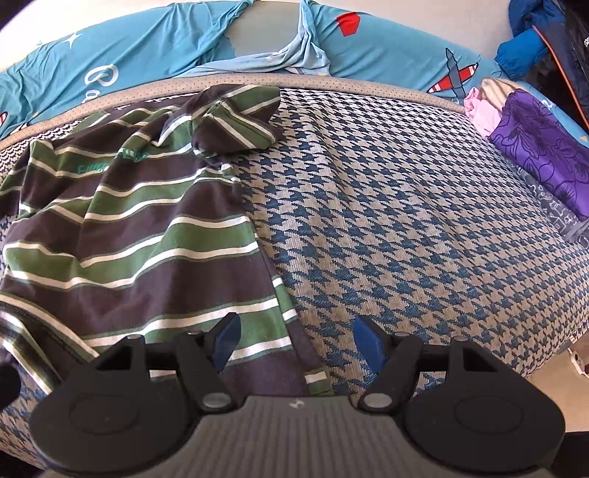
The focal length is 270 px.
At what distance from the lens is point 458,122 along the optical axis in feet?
1.453

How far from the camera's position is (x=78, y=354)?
14.5 centimetres

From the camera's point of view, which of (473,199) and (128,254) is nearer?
(128,254)

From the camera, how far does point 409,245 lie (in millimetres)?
248

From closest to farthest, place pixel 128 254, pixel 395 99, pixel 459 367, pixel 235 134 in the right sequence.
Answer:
pixel 459 367 < pixel 128 254 < pixel 235 134 < pixel 395 99

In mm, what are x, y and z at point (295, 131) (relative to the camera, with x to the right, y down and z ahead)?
(-1, -162, 331)

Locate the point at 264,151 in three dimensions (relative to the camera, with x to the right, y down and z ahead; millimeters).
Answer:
(-37, -122, 306)

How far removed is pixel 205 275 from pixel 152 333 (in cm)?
6.0

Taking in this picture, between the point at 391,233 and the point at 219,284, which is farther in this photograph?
the point at 391,233

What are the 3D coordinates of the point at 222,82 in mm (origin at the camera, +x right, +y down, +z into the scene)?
(-125, -295, 388)

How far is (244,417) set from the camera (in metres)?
0.051

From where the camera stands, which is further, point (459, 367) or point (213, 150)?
point (213, 150)

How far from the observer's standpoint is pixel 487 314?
21.1cm

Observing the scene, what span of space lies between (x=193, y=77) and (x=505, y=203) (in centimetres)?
54.8

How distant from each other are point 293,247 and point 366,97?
15.08 inches

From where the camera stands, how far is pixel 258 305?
0.192 metres

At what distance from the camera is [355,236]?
24.8 cm

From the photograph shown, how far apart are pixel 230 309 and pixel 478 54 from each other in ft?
2.704

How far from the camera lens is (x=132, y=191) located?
0.247 meters

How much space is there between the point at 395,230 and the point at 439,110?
16.92 inches

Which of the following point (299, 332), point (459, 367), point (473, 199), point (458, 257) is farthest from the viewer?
point (473, 199)

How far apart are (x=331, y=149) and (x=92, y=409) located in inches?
13.30

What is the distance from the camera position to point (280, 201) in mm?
264
